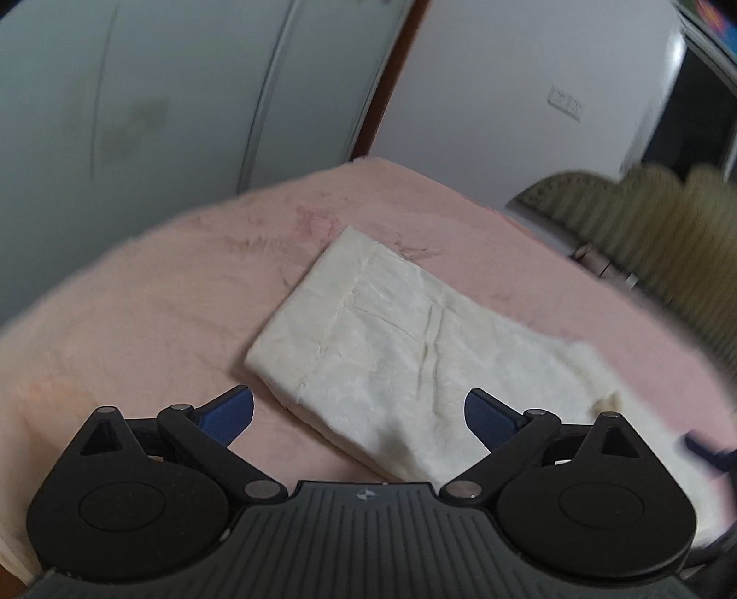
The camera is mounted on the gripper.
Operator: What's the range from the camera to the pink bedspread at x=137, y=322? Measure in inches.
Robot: The estimated depth of the pink bedspread at x=137, y=322 from the camera is 7.5 in.
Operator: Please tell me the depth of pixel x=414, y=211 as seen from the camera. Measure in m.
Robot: Pixel x=414, y=211 appears at a camera distance of 0.559 m.
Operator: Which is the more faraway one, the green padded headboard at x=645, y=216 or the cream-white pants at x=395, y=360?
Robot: Between the green padded headboard at x=645, y=216 and the cream-white pants at x=395, y=360, the greater distance from the camera belongs to the green padded headboard.
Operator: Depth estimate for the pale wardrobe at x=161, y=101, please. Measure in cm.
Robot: From the viewpoint of this photo, the pale wardrobe at x=161, y=101 is 46.0 cm away.
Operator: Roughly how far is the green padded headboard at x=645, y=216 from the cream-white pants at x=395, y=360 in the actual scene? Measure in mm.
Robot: The direct distance between the green padded headboard at x=645, y=216 and the cream-white pants at x=395, y=360 works out to 1633 mm.
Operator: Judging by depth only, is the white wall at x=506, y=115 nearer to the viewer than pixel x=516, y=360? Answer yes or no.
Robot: no
